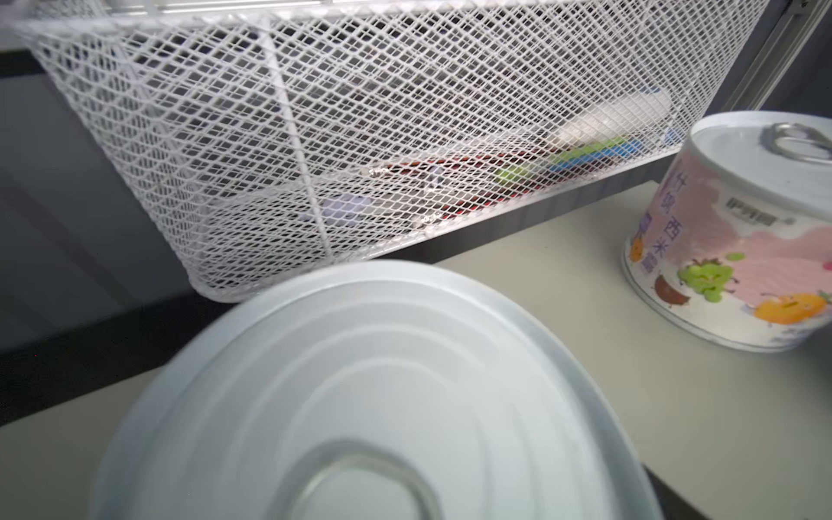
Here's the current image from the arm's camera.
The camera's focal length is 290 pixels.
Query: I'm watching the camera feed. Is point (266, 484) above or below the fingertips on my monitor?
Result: below
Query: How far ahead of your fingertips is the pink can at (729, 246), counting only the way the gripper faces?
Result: around 3.4 centimetres
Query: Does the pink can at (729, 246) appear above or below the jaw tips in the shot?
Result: above
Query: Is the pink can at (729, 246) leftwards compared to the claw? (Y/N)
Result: N
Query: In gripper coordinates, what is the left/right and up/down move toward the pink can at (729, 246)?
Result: right 11.5 centimetres and up 4.4 centimetres
